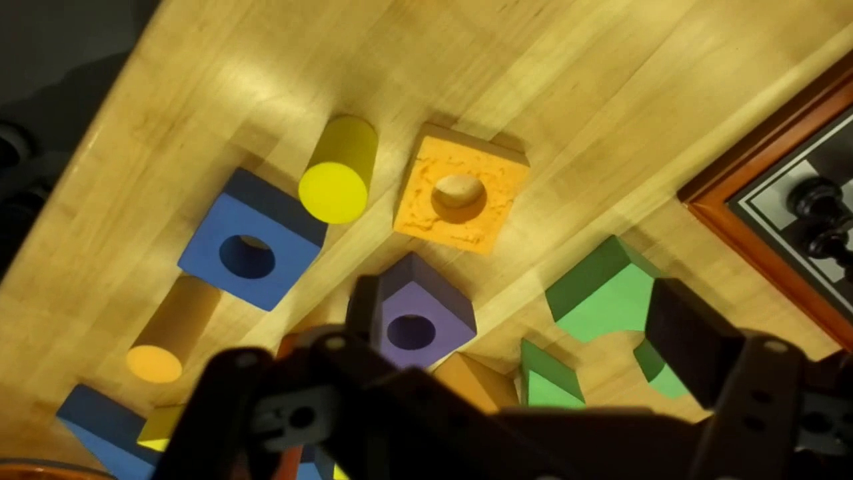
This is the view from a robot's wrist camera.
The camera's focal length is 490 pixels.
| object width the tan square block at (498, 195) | 7.4 cm |
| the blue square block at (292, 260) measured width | 7.4 cm |
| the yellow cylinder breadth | 3.6 cm |
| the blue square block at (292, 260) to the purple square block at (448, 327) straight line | 12.6 cm |
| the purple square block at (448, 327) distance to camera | 37.4 cm |
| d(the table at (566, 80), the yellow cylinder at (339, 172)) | 15.6 cm |
